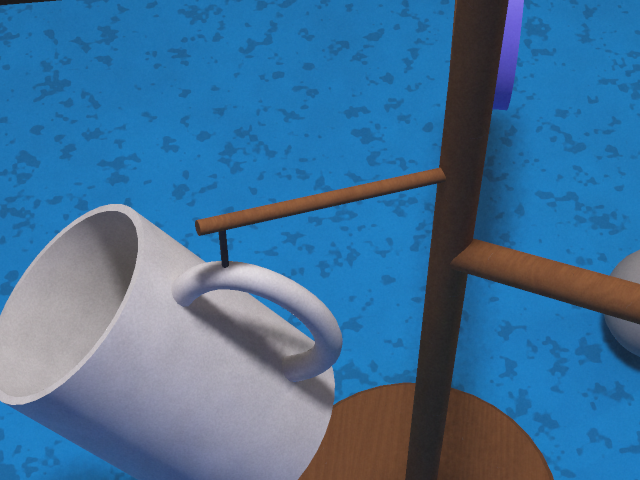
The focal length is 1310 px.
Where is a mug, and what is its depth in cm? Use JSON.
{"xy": [167, 355], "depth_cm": 44.9}
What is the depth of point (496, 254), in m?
0.474
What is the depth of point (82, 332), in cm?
51.7
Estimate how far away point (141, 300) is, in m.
0.442
